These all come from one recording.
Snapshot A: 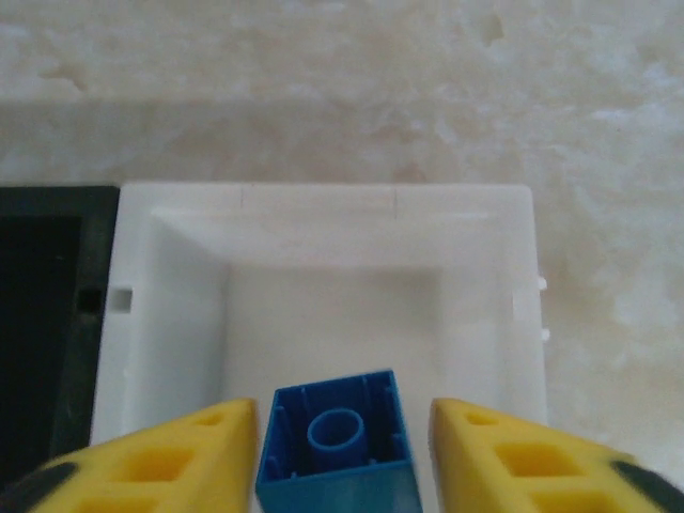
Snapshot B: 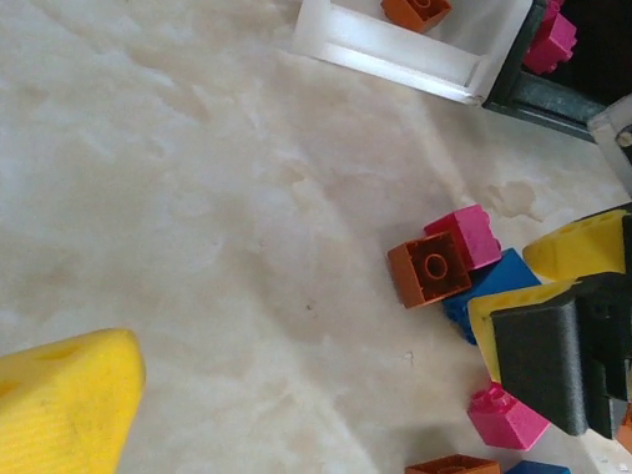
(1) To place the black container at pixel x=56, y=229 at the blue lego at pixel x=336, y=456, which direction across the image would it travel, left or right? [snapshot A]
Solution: Right
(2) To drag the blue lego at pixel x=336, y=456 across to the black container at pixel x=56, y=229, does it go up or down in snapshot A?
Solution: Up
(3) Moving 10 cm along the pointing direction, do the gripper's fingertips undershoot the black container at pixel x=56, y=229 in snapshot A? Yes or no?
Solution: No
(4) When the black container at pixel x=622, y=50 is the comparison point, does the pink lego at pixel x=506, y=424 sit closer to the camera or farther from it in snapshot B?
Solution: Closer
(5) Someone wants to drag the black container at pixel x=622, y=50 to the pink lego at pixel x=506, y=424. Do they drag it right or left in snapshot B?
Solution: Left
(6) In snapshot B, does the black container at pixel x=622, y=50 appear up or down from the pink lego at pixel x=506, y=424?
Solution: Up
